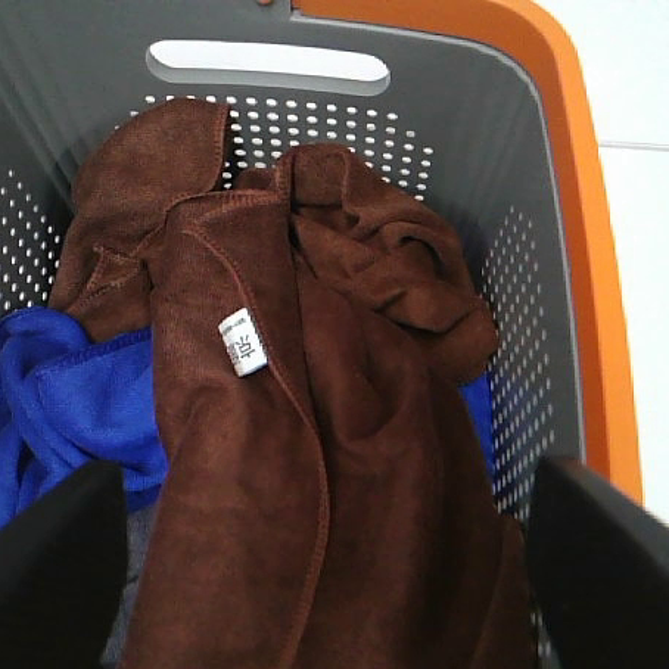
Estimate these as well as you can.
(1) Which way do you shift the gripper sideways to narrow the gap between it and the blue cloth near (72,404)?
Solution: Left
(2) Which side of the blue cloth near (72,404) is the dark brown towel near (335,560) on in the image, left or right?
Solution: Right
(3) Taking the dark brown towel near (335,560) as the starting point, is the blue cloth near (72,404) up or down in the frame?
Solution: Up
